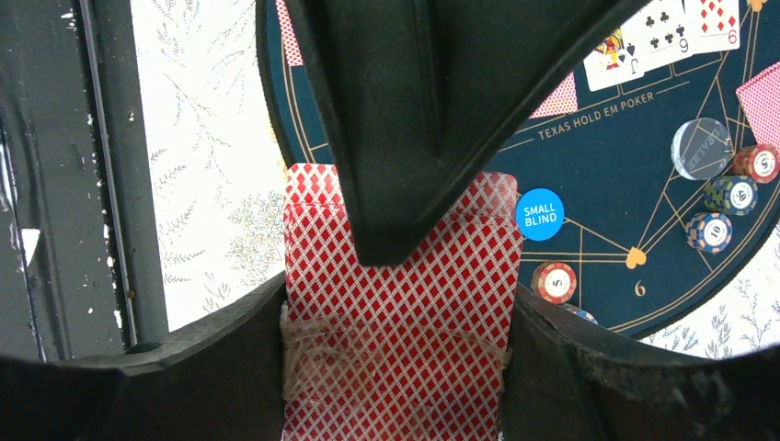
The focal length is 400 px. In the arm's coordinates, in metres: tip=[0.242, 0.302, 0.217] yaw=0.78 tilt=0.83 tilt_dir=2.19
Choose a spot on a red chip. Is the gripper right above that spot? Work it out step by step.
Red chip: pixel (555, 281)
Going straight down, the gripper lands at: (352, 231)
Offset right in the picture ≈ 0.192 m
Offset up in the picture ≈ -0.051 m
Picture right, in the arm's axes = (cos(yaw), sin(yaw)) = (cos(0.78), sin(0.78)) = (0.711, 0.703)
Picture up, in the arm's axes = (-sin(yaw), cos(yaw)) = (-0.703, 0.711)
Move = offset right · picture right + offset up · picture up = 0.192 · (0.711, 0.703) + (-0.051) · (-0.703, 0.711) = (0.172, 0.099) m
New position = tip + move = (0.242, 0.302) + (0.172, 0.099) = (0.414, 0.401) m
Distance to move = √(0.172² + 0.099²) = 0.198 m
Lined up (within 0.02 m)? 0.198 ≥ 0.02, so no
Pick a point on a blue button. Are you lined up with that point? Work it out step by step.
Blue button: pixel (539, 214)
Going straight down, the gripper lands at: (352, 231)
Offset right in the picture ≈ 0.178 m
Offset up in the picture ≈ 0.014 m
Picture right, in the arm's axes = (cos(yaw), sin(yaw)) = (cos(0.78), sin(0.78)) = (0.711, 0.703)
Picture up, in the arm's axes = (-sin(yaw), cos(yaw)) = (-0.703, 0.711)
Move = offset right · picture right + offset up · picture up = 0.178 · (0.711, 0.703) + 0.014 · (-0.703, 0.711) = (0.117, 0.135) m
New position = tip + move = (0.242, 0.302) + (0.117, 0.135) = (0.359, 0.437) m
Distance to move = √(0.117² + 0.135²) = 0.179 m
Lined up (within 0.02 m)? 0.179 ≥ 0.02, so no
